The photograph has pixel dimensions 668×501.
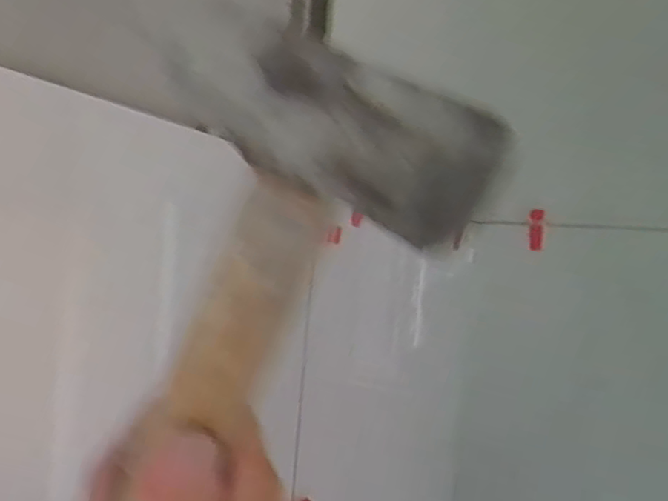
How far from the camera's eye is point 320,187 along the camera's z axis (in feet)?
0.513

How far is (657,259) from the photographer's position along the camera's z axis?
0.846m

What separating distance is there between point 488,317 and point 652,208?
0.300 m

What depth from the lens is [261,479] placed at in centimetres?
22.3

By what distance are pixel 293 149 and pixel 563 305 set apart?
821 mm

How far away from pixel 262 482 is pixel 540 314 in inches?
30.06

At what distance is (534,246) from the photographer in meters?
0.925

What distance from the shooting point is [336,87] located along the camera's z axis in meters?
0.147

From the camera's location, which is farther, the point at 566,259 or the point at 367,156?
the point at 566,259

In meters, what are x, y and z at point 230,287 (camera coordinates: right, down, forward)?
(-0.032, 0.011, 0.182)

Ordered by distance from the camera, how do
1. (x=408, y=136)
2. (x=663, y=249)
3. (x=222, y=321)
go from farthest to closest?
(x=663, y=249)
(x=222, y=321)
(x=408, y=136)

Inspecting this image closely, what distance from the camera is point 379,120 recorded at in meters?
0.142

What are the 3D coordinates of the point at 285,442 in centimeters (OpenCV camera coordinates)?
(-4.7, 18.5, 57.0)

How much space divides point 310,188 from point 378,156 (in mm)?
24

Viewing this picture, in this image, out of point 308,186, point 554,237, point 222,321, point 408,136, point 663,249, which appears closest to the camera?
point 408,136

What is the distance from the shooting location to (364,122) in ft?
0.473

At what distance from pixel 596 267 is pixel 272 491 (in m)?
0.810

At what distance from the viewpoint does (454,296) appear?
1010 mm

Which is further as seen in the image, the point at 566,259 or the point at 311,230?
the point at 566,259

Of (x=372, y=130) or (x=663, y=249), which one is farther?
(x=663, y=249)

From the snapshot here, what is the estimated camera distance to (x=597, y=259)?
0.903 meters

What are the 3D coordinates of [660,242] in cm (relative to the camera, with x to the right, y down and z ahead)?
(46.7, -1.1, 84.4)

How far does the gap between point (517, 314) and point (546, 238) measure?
129mm
